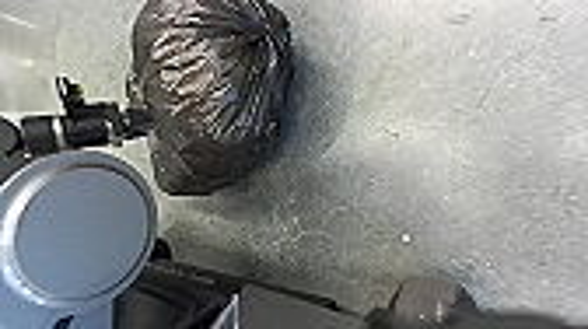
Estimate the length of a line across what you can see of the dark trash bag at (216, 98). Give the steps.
Real size ~ 20.2 cm
Endpoints: (138, 98), (285, 98)
Apparent size = 285 - 138 = 147 px
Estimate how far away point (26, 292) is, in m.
0.274
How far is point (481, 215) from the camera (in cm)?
35.6
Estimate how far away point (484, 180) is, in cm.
35.4
